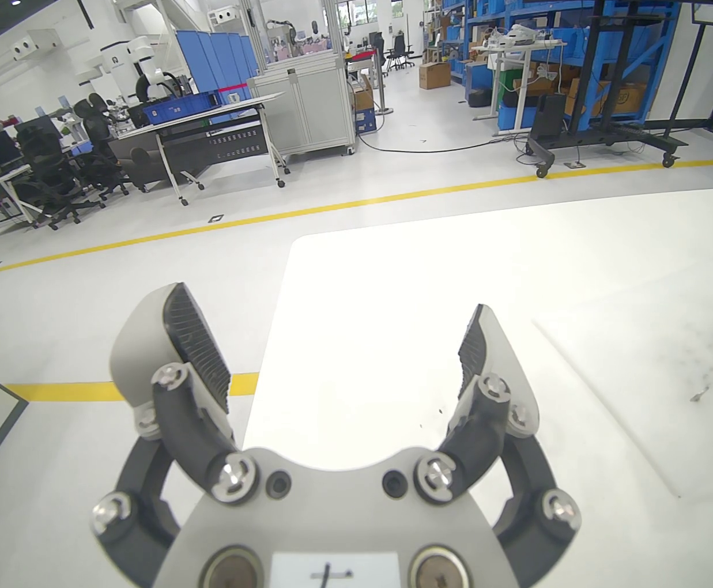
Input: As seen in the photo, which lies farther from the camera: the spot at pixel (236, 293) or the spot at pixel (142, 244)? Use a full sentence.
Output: Measured from the camera, the farther of the spot at pixel (236, 293) and the spot at pixel (142, 244) is the spot at pixel (142, 244).
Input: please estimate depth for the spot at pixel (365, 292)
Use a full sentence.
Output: Relative to the camera, the spot at pixel (365, 292) sits at a depth of 0.41m.
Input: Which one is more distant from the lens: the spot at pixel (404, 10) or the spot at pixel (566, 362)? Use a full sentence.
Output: Of the two, the spot at pixel (404, 10) and the spot at pixel (566, 362), the farther is the spot at pixel (404, 10).
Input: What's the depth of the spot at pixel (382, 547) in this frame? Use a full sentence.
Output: The distance between the lens and the spot at pixel (382, 547) is 0.05m.
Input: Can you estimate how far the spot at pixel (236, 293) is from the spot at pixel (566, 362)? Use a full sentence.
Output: The distance from the spot at pixel (566, 362) to the spot at pixel (236, 293) is 1.52m.
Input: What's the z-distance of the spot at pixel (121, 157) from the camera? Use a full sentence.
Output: From where the picture was taken, the spot at pixel (121, 157) is about 2.82m away.
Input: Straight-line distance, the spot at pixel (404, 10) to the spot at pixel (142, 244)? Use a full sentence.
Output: distance from the spot at pixel (404, 10) to the spot at pixel (142, 244) is roughly 7.08m
